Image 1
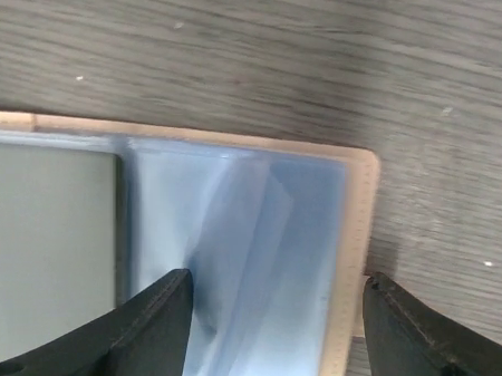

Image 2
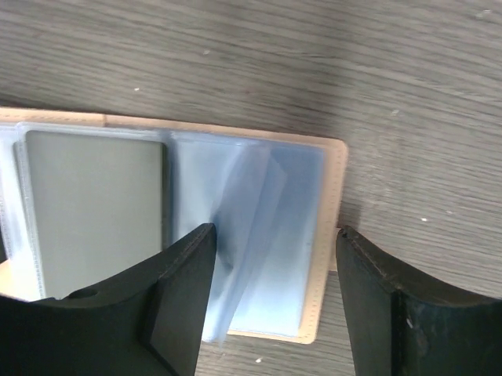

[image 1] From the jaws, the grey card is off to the left as seen in the photo.
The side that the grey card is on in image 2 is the left.
